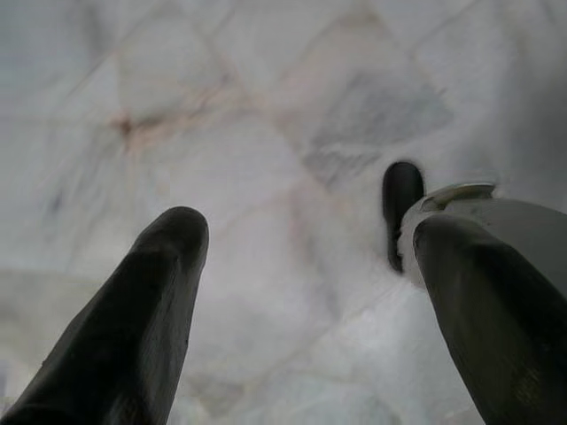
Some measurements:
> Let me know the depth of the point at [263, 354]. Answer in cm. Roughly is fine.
67 centimeters
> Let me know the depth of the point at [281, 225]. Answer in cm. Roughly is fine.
62 centimeters
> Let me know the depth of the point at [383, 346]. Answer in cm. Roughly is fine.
63 centimeters
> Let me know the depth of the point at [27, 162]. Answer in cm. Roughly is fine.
70 centimeters
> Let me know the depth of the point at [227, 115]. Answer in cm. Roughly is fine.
63 centimeters
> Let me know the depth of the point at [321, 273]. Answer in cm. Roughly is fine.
63 centimeters
